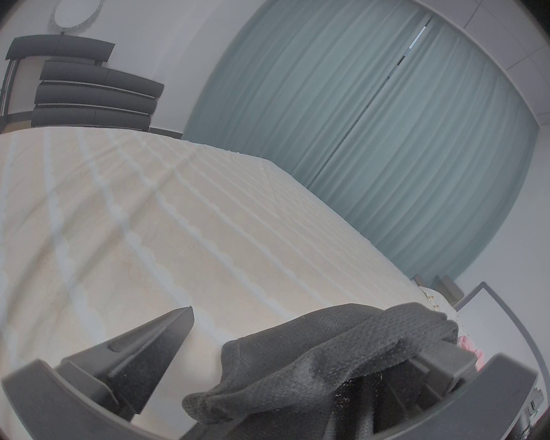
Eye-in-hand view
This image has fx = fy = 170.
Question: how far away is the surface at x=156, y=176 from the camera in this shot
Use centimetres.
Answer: around 25.2 cm

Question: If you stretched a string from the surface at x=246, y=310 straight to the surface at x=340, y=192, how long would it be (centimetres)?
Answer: around 134.1 cm

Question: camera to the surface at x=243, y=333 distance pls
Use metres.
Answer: around 0.140 m

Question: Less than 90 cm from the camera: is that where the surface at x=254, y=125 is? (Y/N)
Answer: N

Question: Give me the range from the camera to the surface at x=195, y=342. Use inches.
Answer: around 4.3 in

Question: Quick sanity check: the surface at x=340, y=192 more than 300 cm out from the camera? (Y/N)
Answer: N

